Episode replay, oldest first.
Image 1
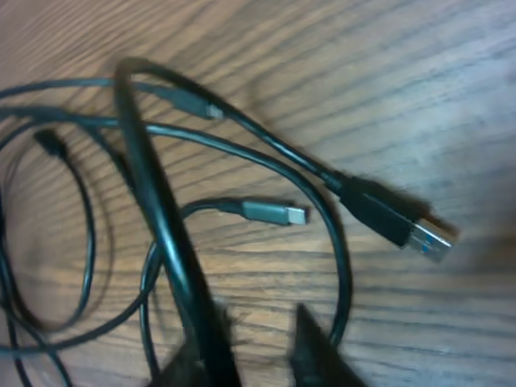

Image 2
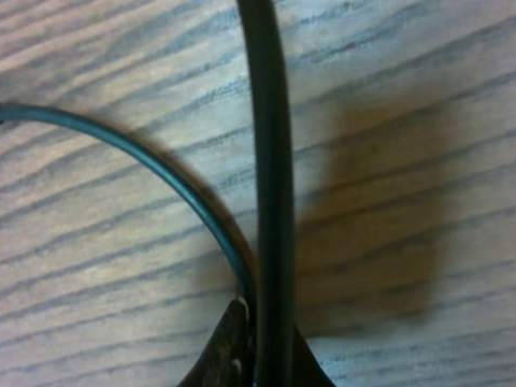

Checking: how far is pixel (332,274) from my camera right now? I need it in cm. The camera is 9.2 cm from pixel (332,274).
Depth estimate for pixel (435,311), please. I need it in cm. The camera is 8.9 cm from pixel (435,311).
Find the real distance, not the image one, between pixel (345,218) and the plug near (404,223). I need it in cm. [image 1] That's roughly 2.6 cm.
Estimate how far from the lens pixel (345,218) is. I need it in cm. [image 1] 13.9 cm or so.
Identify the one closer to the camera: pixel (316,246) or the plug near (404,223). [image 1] That would be the plug near (404,223).
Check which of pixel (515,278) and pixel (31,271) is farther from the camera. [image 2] That would be pixel (31,271).
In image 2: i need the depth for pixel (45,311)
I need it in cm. About 11.2 cm from the camera.
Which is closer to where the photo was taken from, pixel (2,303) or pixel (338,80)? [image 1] Pixel (338,80), by the look of it.
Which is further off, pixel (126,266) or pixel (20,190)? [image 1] It would be pixel (20,190).
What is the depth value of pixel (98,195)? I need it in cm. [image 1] It's about 22.1 cm away.
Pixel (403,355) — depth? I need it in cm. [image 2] It's 9.3 cm away.
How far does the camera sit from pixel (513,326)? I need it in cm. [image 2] Roughly 8.6 cm from the viewpoint.
